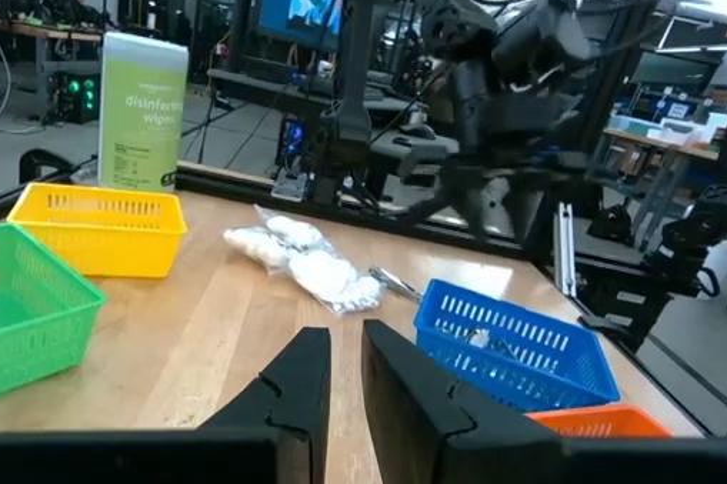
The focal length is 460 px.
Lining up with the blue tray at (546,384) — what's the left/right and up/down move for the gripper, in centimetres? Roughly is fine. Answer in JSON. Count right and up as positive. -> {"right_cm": 17, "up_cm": -15}
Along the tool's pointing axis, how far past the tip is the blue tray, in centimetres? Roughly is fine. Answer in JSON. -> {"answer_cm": 19}
